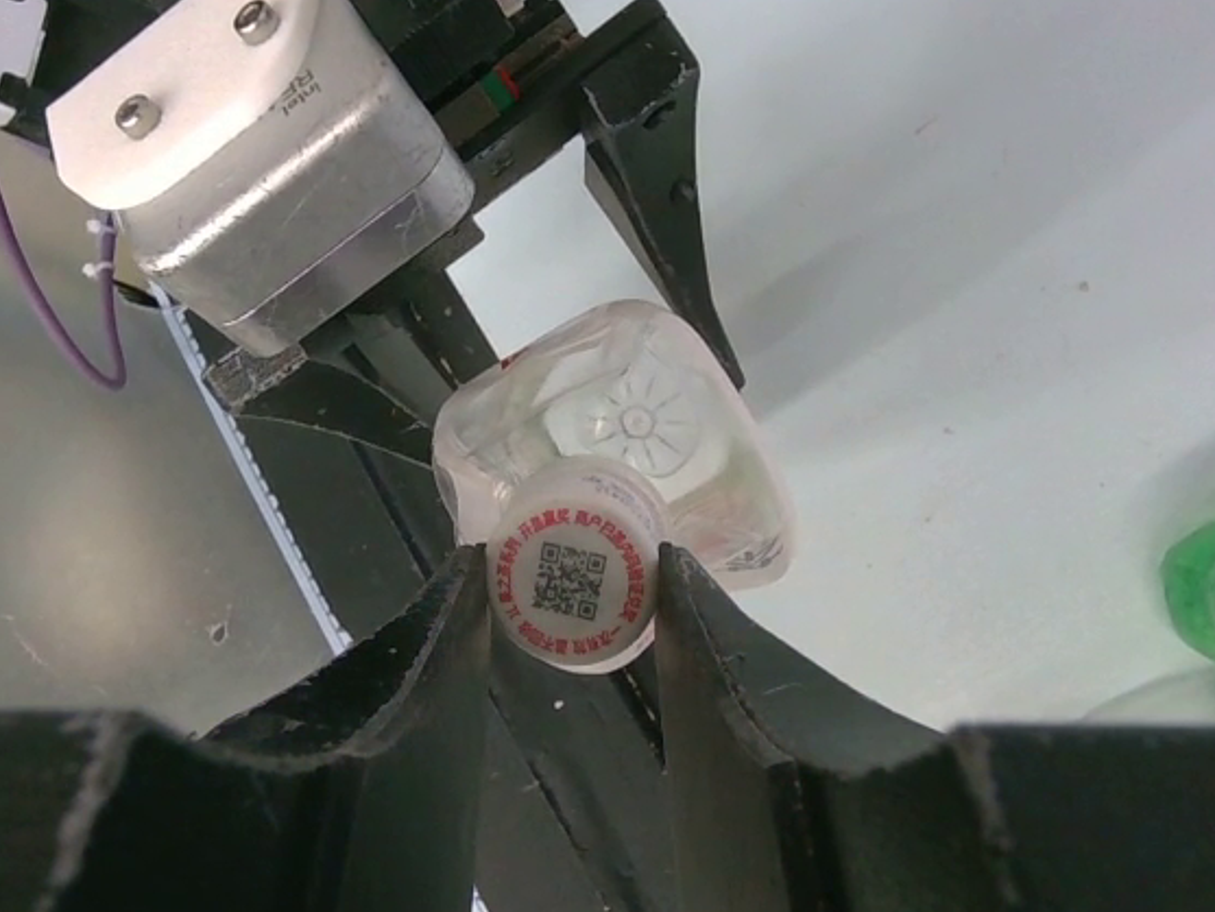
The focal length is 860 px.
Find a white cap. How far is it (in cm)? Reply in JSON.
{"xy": [574, 544], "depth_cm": 13.5}
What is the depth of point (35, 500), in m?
0.529
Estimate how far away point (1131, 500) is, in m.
0.368
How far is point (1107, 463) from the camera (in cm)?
37.2
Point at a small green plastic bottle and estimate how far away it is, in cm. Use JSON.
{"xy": [1213, 566], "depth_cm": 31.0}
